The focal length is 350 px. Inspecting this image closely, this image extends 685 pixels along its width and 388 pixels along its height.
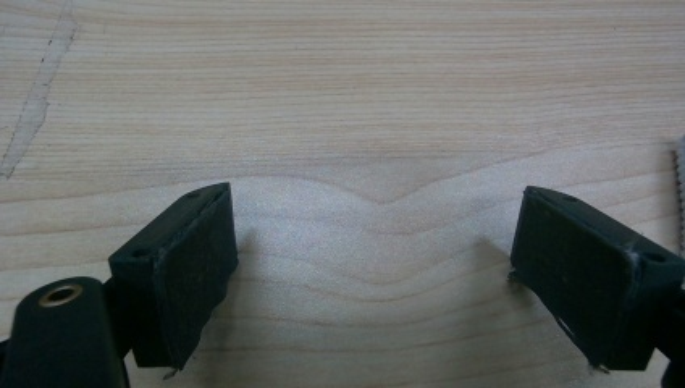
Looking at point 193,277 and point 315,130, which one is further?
point 315,130

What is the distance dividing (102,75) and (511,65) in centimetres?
17.2

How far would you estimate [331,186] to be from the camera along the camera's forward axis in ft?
0.410

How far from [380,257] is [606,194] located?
0.284 feet

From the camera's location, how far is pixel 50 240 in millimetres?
114

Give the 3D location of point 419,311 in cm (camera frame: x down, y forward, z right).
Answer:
(3.6, 10.9, 2.4)

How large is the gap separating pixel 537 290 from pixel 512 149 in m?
0.064

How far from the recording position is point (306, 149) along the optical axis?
131mm

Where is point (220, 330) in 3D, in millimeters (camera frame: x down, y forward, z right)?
(41, 105, -37)

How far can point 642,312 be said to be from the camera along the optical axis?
0.208 ft

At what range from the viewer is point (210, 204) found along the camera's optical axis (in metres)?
0.082

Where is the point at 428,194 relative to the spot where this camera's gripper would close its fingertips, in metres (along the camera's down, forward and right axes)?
(-0.007, 0.011, 0.021)

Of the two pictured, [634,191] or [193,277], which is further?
[634,191]

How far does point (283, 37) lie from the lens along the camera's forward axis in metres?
0.154

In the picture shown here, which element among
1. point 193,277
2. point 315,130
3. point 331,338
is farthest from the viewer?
point 315,130

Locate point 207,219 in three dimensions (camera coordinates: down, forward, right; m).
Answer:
(0.006, 0.079, -0.031)

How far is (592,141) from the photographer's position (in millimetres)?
135

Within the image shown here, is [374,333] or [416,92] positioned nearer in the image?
[374,333]

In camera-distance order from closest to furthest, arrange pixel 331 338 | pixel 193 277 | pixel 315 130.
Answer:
pixel 193 277 → pixel 331 338 → pixel 315 130

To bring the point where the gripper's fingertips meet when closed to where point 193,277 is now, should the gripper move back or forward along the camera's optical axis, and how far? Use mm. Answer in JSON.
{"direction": "back", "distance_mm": 40}

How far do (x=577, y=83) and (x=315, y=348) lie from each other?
0.148 meters

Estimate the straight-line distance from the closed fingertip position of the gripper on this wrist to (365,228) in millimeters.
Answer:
7

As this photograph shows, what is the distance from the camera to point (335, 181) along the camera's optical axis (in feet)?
0.413

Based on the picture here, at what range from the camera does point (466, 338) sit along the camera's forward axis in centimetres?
10.7

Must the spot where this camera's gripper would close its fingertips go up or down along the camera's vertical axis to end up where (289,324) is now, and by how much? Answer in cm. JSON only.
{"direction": "down", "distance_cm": 3.2}

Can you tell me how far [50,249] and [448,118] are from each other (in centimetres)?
14.6

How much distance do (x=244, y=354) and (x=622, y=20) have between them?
0.213m
